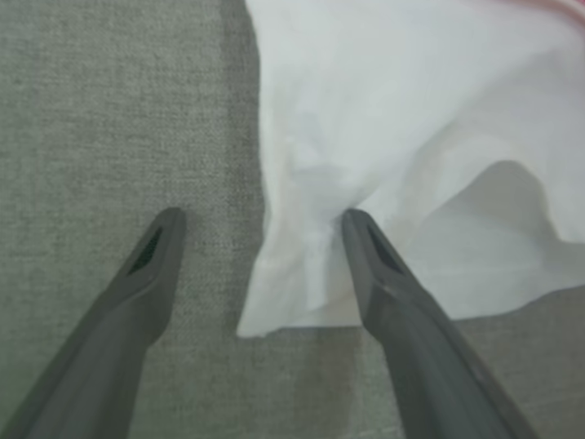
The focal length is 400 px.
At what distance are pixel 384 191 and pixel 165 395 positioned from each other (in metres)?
0.07

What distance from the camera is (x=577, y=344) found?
0.431 ft

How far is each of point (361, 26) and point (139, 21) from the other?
0.06 metres

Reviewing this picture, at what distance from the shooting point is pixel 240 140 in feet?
0.33

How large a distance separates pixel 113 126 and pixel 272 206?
4.2 centimetres

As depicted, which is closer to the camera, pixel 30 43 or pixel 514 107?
pixel 30 43

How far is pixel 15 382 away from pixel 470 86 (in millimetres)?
132

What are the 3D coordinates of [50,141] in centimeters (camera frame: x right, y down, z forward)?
(-5.5, -1.8, 8.4)

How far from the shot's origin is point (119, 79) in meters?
0.09

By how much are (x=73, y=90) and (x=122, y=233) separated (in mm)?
37

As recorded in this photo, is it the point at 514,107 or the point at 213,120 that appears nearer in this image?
the point at 213,120

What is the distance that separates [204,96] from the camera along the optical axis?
9.8 cm

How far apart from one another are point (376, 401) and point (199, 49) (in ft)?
0.34

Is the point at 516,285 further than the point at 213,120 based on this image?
Yes

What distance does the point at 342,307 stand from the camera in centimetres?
10.5

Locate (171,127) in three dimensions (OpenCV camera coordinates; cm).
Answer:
(-2.9, -2.2, 9.3)

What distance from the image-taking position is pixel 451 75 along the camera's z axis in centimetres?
10.9

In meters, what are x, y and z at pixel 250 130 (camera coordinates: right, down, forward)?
(-0.011, -0.023, 0.101)

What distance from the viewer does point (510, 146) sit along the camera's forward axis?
108 millimetres

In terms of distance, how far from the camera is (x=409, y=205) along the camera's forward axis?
10.6 centimetres

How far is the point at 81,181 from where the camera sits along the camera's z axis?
8.5 centimetres
